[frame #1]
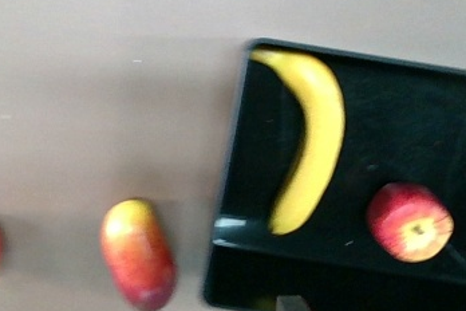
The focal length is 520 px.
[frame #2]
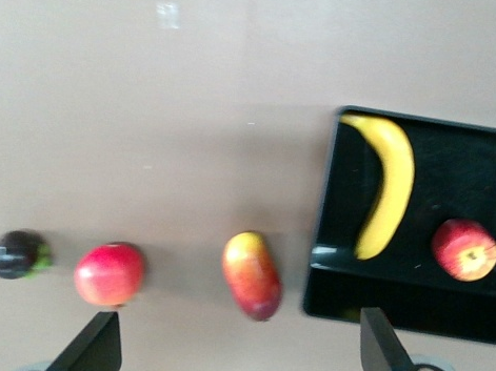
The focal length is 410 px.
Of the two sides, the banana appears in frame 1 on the right.
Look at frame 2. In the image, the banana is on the right.
